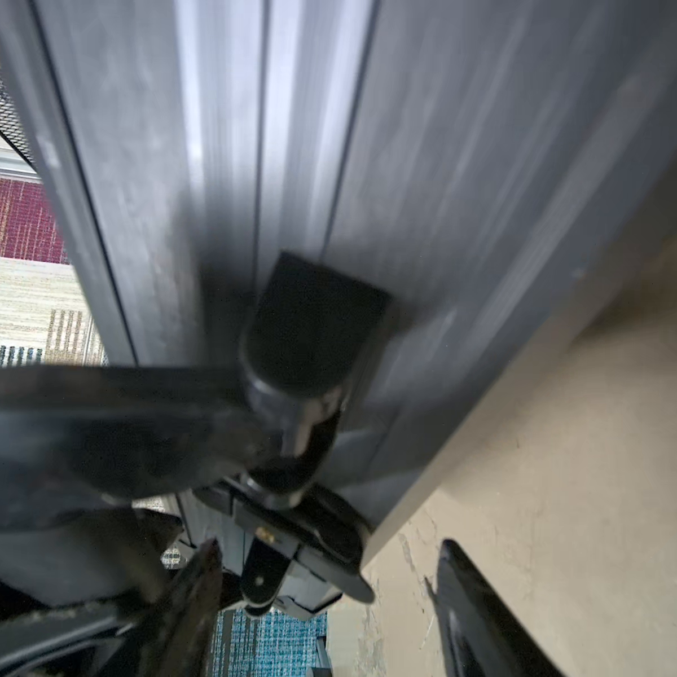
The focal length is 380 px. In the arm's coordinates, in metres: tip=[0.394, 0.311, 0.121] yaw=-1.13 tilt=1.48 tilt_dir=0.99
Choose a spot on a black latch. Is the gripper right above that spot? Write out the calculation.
Black latch: at (302, 552)
Going straight down, the gripper lands at: (330, 552)
Offset right in the image ≈ -0.006 m
Offset up in the image ≈ 0.001 m
Image right, in the arm's axes = (cos(yaw), sin(yaw)) = (cos(-1.13), sin(-1.13)) = (0.427, -0.904)
Image up, in the arm's axes = (-sin(yaw), cos(yaw)) = (0.904, 0.427)
Move = offset right × image right + offset up × image up = -0.006 × (0.427, -0.904) + 0.001 × (0.904, 0.427) = (-0.002, 0.006) m
Target = tip + move = (0.394, 0.311) + (-0.002, 0.006) = (0.392, 0.317) m
Length of the move = √((-0.002)² + 0.006²) = 0.006 m
Lined up (within 0.02 m)? 0.006 < 0.02, so yes
